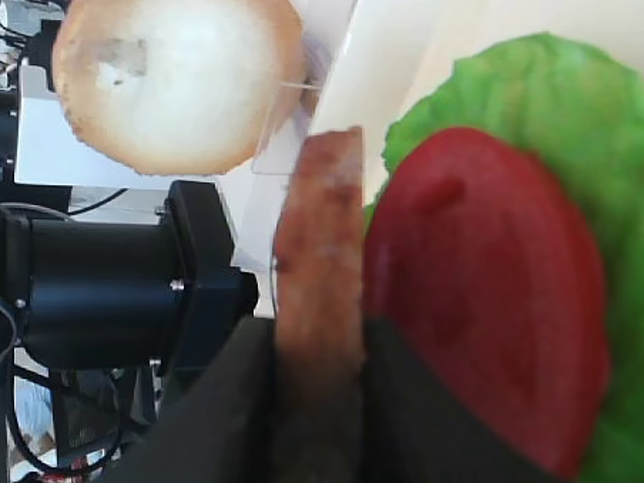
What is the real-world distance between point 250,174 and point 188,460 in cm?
30.2

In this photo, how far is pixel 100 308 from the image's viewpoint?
0.422m

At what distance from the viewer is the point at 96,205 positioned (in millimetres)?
1110

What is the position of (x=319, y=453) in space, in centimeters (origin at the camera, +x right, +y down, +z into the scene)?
(0.0, 3.2, 10.5)

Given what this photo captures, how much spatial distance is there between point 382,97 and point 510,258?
109 mm

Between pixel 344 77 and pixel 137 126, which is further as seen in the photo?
pixel 137 126

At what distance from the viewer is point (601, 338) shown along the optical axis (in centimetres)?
12.0

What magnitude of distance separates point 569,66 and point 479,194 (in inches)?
1.16

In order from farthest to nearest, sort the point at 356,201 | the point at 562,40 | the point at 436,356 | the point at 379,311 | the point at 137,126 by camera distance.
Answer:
the point at 137,126
the point at 379,311
the point at 436,356
the point at 562,40
the point at 356,201

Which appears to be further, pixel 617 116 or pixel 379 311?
pixel 379 311

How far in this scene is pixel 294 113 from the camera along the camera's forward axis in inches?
11.69

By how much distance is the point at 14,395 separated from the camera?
486mm

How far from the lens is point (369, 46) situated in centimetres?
21.7

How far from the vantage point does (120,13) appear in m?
0.245

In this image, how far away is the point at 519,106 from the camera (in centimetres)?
14.5

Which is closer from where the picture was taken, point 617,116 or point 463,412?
point 463,412

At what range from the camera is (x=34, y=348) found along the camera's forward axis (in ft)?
1.399

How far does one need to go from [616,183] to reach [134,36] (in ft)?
0.619

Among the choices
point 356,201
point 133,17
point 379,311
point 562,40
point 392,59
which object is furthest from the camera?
point 133,17

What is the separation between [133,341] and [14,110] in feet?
2.010

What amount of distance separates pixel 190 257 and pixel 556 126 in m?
0.326

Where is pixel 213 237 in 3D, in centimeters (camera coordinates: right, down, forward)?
(-6.9, -0.3, 44.2)

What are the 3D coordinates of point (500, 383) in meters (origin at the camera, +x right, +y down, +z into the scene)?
(0.034, 0.027, 0.135)
